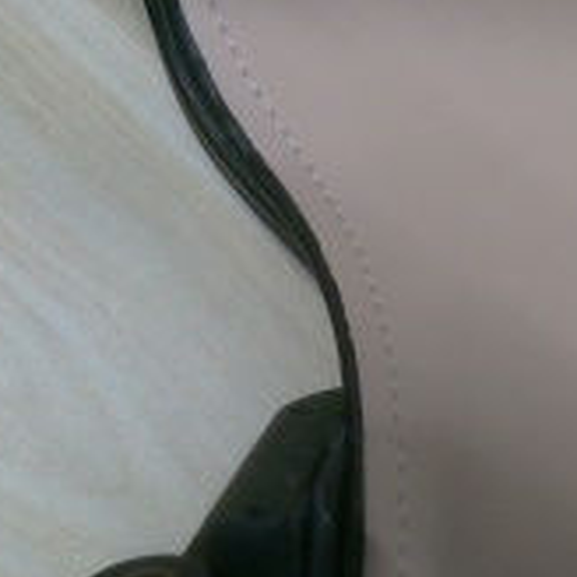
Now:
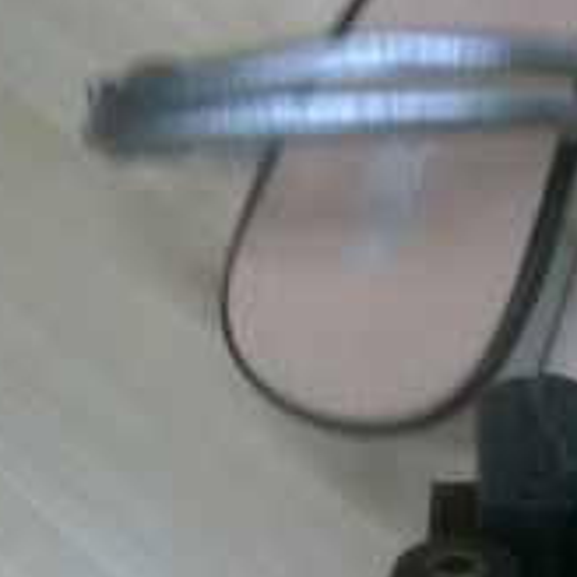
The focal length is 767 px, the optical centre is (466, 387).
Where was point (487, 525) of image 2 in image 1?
on the gripper
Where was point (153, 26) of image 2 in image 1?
out of view
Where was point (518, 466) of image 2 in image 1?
on the gripper
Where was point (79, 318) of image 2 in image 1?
out of view
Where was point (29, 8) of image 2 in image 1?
out of view
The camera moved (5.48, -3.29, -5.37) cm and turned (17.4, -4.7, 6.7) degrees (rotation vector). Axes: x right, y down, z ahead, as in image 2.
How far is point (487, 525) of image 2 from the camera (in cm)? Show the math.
Same point in image 1: it moves with the camera, so can't triangulate
Depth ≈ 7.8 cm
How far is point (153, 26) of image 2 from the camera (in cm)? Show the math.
Same point in image 1: out of view, so can't triangulate
Depth ≈ 19.9 cm
